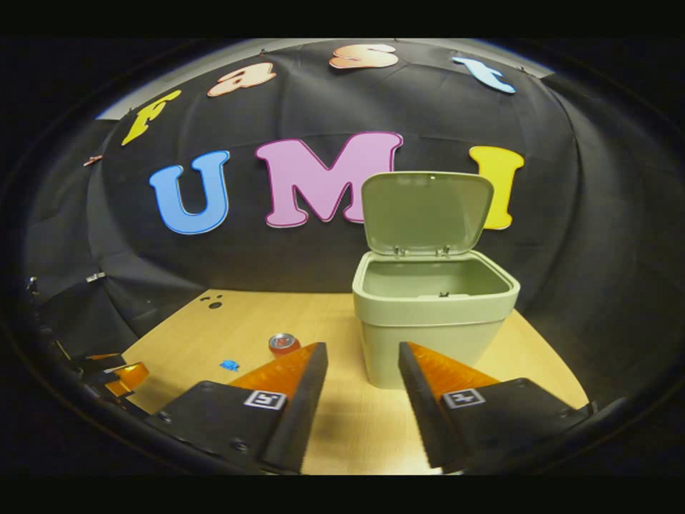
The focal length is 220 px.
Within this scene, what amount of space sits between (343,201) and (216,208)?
38.7cm

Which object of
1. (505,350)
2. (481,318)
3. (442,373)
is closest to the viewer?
(442,373)

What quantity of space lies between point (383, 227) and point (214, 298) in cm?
75.7

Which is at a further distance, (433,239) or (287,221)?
(287,221)

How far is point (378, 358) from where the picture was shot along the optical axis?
0.286m

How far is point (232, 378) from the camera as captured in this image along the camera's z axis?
14.92 inches

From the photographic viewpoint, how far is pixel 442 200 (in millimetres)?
312

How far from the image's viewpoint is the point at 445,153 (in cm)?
43.1

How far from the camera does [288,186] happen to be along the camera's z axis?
0.524 metres

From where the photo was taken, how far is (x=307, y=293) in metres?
0.766

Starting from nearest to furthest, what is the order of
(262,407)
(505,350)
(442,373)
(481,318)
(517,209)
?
(262,407), (442,373), (481,318), (505,350), (517,209)

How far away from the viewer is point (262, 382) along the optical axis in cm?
8.5

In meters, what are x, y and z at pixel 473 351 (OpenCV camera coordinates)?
(0.191, 0.155, 0.243)

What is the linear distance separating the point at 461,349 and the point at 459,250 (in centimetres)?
22.3

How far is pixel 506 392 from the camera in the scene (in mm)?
49

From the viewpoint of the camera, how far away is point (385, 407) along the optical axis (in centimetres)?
29.4

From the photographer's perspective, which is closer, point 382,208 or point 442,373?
point 442,373

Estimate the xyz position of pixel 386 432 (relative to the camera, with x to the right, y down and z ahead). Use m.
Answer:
(0.066, 0.334, 0.235)

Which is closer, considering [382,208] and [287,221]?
[382,208]

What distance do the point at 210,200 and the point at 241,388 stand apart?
2.112ft

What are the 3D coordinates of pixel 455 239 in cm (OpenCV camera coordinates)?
(21.1, -4.1, 36.7)

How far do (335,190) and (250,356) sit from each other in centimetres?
52.7

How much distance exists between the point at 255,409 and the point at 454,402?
7.8 cm
